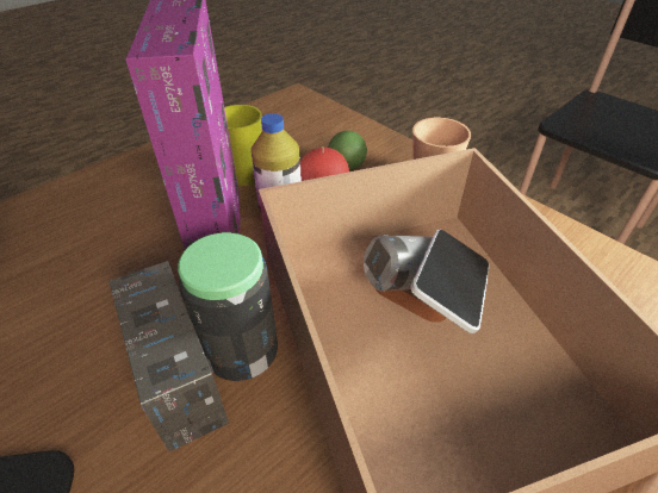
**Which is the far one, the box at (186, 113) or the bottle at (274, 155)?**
bottle

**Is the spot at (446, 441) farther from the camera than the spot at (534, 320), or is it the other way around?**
spot at (534, 320)

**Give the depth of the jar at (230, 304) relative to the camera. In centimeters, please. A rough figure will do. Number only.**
42

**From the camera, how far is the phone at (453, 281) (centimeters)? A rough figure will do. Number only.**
48

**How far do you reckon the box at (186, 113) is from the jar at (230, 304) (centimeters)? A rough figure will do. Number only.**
19

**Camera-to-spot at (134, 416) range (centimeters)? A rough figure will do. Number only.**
48

